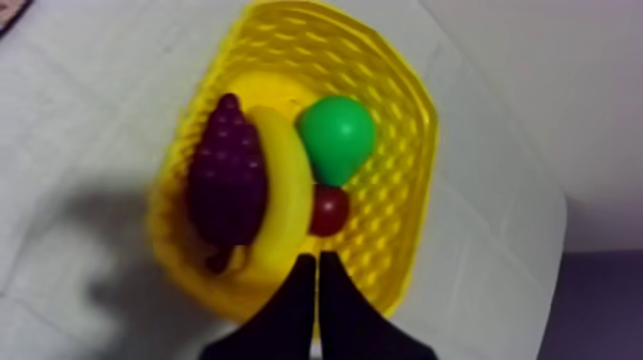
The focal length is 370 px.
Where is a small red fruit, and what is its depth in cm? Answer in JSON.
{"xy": [328, 211], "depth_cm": 29.5}
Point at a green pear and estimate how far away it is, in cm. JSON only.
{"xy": [334, 134], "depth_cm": 29.0}
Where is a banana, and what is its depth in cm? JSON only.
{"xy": [283, 200], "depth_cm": 26.6}
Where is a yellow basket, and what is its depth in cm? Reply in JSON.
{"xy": [406, 124], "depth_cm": 30.4}
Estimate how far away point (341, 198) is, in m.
0.30
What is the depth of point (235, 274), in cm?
24.9
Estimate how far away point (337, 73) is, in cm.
30.3
